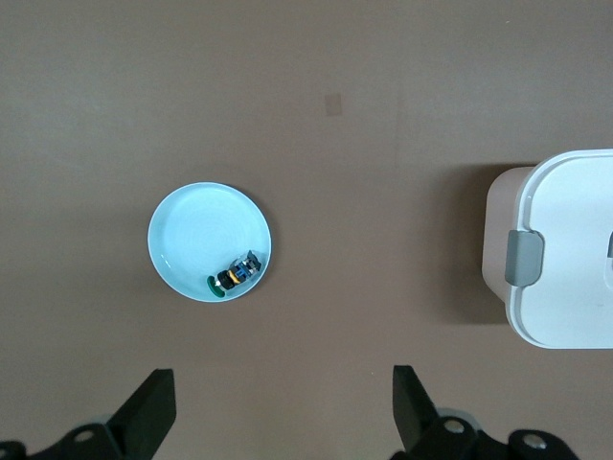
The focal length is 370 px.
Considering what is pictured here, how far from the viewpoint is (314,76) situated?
0.517 metres

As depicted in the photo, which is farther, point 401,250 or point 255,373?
point 255,373

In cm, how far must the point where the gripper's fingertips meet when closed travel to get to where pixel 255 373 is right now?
48.7

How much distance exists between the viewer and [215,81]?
0.519 metres

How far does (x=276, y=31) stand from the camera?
505 mm

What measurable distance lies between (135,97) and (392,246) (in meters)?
0.433

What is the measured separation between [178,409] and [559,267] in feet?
1.993

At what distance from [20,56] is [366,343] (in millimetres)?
658

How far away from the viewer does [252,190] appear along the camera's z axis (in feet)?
1.808

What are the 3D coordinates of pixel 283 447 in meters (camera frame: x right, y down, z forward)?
(-0.045, 0.372, 0.644)

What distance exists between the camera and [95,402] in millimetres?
626

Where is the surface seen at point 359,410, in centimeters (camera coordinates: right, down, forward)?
(8.5, 30.0, 62.9)

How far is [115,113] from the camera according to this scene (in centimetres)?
52.8

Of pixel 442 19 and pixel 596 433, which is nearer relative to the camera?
pixel 442 19

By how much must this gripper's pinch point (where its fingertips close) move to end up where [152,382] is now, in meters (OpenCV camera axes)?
(-0.047, -0.008, -0.030)

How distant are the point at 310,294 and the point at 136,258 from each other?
0.907 ft

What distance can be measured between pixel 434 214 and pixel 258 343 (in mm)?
345

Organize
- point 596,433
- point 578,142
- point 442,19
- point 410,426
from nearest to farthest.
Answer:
point 410,426 → point 442,19 → point 578,142 → point 596,433

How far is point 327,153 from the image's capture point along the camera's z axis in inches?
21.24

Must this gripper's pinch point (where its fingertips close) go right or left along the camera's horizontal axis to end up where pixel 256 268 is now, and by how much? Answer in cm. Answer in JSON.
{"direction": "left", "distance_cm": 6.9}

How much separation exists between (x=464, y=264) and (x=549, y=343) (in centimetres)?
16.6

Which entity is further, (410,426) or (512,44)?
(512,44)

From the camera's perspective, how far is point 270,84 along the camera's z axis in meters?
0.520

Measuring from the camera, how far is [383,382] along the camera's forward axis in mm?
618

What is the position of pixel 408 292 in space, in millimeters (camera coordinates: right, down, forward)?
(156, 92, 584)

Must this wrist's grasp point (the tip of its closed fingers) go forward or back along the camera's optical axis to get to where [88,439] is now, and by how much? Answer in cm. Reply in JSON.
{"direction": "back", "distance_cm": 6.3}

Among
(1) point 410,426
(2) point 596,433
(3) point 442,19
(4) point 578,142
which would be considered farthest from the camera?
(2) point 596,433
